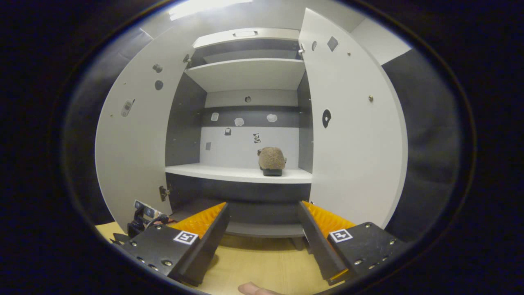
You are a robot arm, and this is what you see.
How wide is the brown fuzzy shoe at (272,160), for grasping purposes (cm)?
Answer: 7.8 cm.
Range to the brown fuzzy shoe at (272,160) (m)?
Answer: 0.355 m.
